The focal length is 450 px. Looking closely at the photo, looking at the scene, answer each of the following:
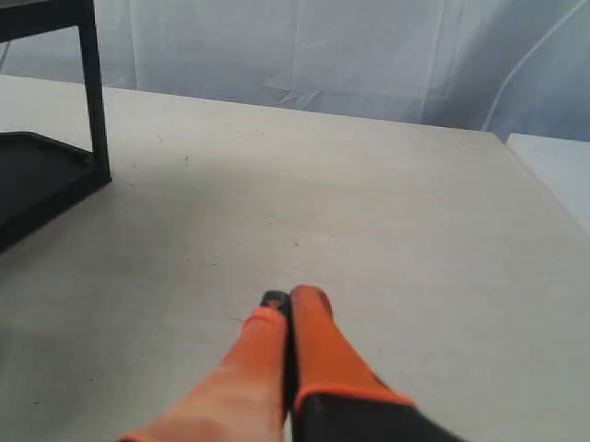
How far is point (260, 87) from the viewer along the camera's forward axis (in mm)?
666

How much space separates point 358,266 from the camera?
0.395 metres

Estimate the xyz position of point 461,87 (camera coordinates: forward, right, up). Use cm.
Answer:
(65.9, 24.2, 16.5)

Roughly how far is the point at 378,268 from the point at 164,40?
0.448 metres

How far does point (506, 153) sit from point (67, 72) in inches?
24.97

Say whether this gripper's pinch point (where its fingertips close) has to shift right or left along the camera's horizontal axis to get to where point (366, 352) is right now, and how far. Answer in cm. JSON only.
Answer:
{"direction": "right", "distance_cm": 5.2}

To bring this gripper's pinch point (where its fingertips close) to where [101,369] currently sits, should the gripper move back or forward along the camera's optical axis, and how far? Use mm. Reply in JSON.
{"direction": "forward", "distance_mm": 167}

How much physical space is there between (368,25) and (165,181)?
35.1 centimetres

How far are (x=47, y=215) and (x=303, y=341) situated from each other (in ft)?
1.221

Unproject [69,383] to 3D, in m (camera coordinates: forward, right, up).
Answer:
(0.278, -0.136, -0.110)

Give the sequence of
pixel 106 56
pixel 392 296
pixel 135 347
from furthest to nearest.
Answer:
pixel 106 56 → pixel 392 296 → pixel 135 347

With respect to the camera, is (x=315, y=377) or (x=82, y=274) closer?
(x=315, y=377)

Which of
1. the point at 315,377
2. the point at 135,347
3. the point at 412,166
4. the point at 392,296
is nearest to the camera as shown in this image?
the point at 315,377

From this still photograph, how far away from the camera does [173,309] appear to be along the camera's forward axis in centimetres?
33.3

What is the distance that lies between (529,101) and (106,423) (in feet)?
2.177

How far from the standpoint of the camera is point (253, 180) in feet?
1.601

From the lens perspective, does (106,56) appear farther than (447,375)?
Yes

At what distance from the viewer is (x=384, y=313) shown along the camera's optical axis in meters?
0.355

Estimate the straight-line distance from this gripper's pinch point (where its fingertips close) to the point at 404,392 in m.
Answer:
0.215

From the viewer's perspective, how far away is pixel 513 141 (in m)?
0.641

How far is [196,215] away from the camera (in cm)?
42.7

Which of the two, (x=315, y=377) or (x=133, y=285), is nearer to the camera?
(x=315, y=377)

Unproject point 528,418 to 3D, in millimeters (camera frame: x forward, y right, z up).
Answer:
(296, 152, -140)

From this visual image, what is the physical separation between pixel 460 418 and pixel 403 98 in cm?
48.1

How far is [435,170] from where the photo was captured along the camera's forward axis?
0.558m

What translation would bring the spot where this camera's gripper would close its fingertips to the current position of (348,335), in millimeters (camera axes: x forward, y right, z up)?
(213, 41, -66)

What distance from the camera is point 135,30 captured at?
631 mm
